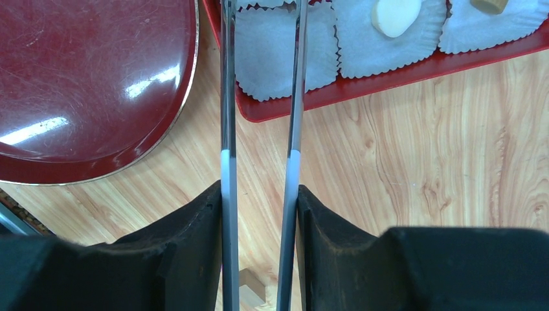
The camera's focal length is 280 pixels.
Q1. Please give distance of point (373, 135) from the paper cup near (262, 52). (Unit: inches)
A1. ~5.4 in

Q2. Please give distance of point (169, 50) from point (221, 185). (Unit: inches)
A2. ~6.0 in

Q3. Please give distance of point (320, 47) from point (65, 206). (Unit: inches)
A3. ~12.3 in

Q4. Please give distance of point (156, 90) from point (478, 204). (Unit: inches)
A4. ~15.1 in

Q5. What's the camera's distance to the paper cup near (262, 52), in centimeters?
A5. ~22.8 cm

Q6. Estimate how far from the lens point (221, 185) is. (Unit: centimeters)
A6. ~12.3 cm

